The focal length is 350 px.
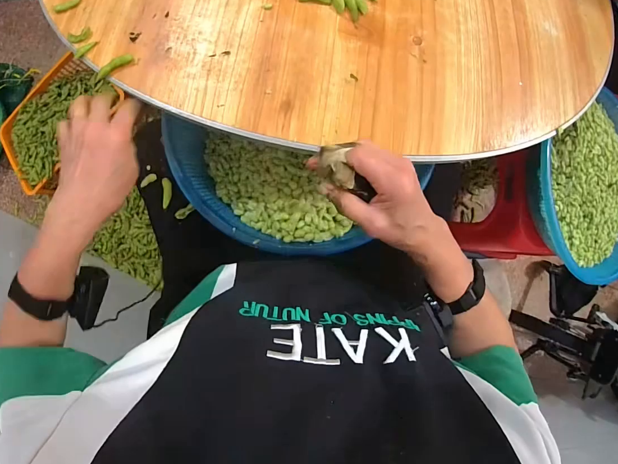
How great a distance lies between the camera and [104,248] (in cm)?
100.2

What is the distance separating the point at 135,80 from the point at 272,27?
167 millimetres

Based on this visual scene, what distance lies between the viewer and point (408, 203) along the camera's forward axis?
0.280 meters

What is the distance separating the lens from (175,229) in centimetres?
50.6

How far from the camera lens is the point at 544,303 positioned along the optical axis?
1.141 meters

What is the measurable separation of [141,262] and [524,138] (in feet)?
3.361

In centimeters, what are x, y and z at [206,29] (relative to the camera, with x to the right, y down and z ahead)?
(-10.9, -22.9, 32.9)

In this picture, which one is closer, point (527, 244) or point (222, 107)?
point (222, 107)

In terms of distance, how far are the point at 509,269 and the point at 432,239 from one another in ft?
3.548

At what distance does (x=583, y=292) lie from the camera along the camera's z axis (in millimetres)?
1033

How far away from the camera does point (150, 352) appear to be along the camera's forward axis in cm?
22.4

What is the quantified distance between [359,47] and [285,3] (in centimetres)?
10.1

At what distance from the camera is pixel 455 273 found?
1.048 ft

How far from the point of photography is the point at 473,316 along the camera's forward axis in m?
0.334

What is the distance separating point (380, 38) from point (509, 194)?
51.7 cm

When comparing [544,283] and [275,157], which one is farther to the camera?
[544,283]

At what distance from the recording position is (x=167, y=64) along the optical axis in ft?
1.081

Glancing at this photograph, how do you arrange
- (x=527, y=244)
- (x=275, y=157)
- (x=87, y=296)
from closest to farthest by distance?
(x=87, y=296), (x=275, y=157), (x=527, y=244)

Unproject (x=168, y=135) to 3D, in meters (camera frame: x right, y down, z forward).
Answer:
(-0.202, -0.140, 0.457)

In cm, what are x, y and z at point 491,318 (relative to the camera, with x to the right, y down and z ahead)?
(20.2, 9.5, 33.1)

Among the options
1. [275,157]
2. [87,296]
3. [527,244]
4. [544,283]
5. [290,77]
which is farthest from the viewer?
[544,283]

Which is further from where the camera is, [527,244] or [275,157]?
[527,244]

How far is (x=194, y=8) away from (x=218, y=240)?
0.318 m
